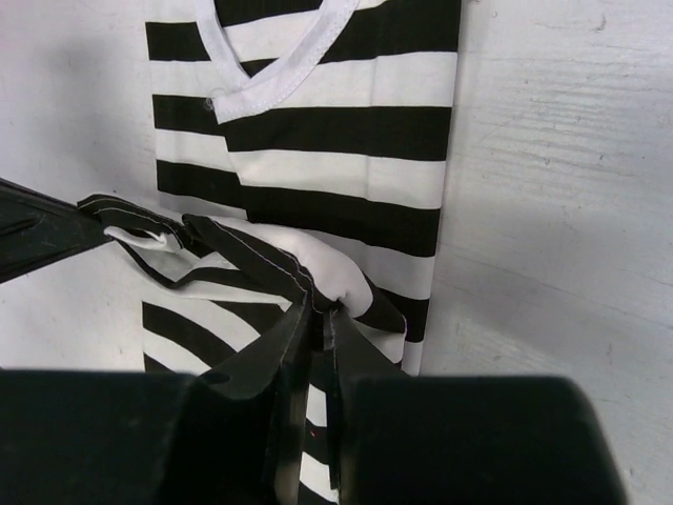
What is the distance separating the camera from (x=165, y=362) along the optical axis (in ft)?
1.05

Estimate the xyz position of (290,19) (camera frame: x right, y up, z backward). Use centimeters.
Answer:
(-2.2, 11.2, -19.1)

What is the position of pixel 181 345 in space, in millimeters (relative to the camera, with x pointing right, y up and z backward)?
(-115, -64, -305)

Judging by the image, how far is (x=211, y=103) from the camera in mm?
229

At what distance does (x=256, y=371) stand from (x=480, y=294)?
117mm

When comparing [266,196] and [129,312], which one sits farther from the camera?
[129,312]

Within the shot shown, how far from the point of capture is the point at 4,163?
0.44 metres

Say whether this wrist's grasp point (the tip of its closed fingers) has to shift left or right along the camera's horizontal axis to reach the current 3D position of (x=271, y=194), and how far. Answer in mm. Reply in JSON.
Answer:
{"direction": "left", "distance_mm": 27}

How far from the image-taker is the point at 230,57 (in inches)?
8.42

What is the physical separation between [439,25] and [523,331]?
0.12 meters

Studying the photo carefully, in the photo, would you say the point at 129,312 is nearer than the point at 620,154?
No

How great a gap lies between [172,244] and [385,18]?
0.448ft

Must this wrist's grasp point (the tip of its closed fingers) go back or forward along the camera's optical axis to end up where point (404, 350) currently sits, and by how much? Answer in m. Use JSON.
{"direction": "forward", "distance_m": 0.037}

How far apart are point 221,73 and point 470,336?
0.602 feet

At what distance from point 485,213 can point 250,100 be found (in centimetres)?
12.5

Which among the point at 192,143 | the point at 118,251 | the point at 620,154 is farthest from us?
the point at 118,251

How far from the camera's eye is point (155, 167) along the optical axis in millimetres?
281

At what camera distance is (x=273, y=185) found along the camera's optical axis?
0.21 meters

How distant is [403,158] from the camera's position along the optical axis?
0.17 meters

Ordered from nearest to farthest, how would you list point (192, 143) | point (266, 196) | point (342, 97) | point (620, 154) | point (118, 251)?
point (620, 154) → point (342, 97) → point (266, 196) → point (192, 143) → point (118, 251)

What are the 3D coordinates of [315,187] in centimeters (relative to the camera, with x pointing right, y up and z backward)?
(-1.0, 3.4, -19.9)

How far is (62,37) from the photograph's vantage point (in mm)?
313

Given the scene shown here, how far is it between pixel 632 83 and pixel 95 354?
457 mm

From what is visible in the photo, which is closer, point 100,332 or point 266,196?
point 266,196

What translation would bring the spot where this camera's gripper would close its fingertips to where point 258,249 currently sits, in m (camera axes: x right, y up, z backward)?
(-0.026, 0.020, -0.018)

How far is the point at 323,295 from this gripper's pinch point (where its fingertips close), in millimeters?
13

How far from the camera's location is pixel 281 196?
211 mm
